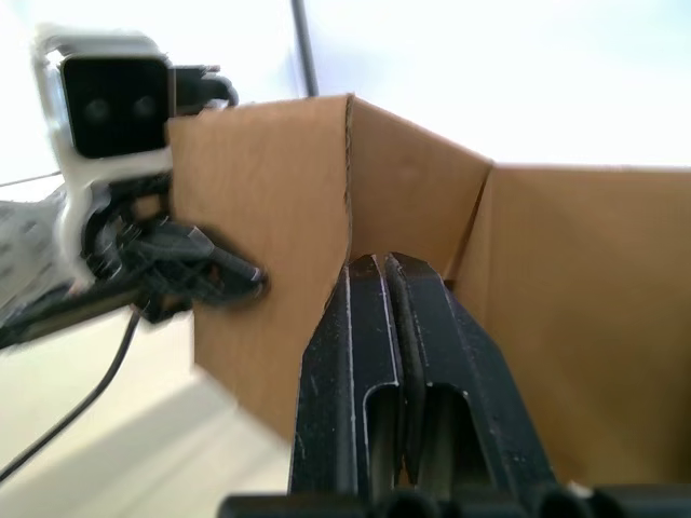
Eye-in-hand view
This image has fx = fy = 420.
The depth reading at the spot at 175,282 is 150 mm.
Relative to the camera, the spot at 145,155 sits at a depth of 164 mm.
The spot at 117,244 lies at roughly 163 mm from the camera.
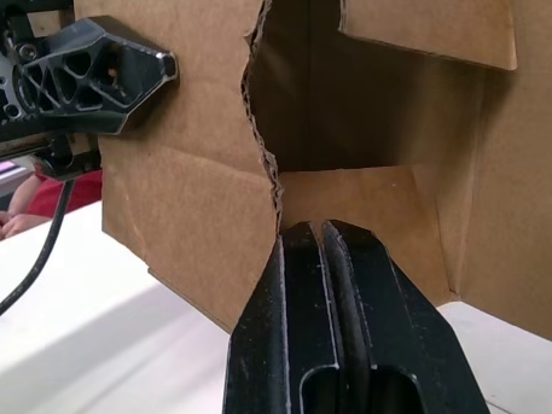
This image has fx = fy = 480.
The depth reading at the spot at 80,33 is 126 mm.
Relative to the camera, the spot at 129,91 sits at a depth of 120 mm.
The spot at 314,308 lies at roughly 66 mm from the camera.
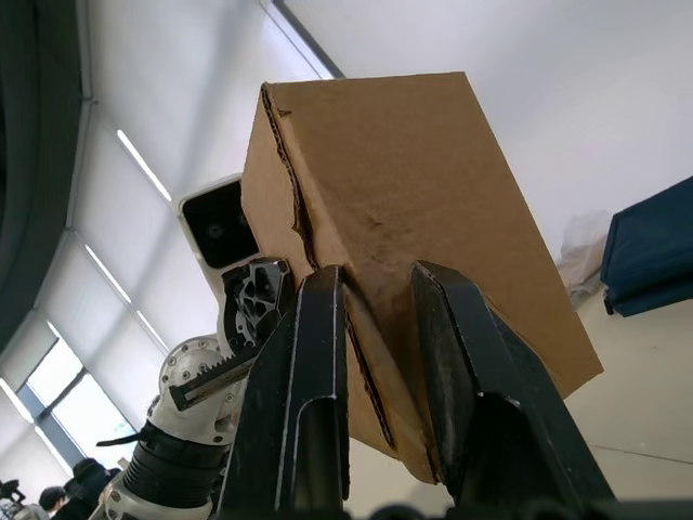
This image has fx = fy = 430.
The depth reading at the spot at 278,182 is 120 mm.
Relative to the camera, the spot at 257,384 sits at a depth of 65 mm.
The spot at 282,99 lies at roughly 107 mm from the camera.
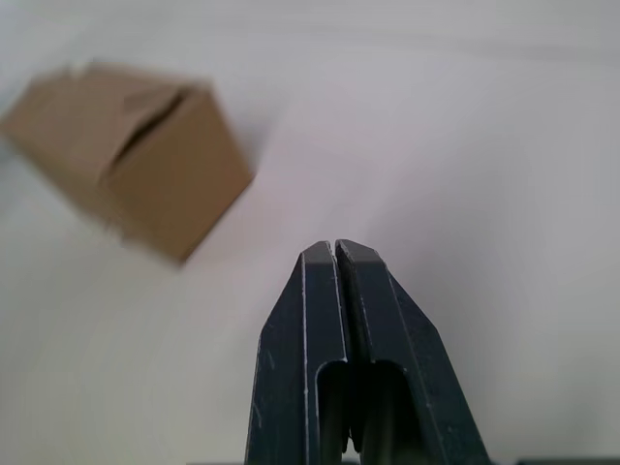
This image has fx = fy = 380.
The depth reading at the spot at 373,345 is 60 mm.
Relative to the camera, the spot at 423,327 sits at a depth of 66 mm.
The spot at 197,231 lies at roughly 212 mm from the camera.
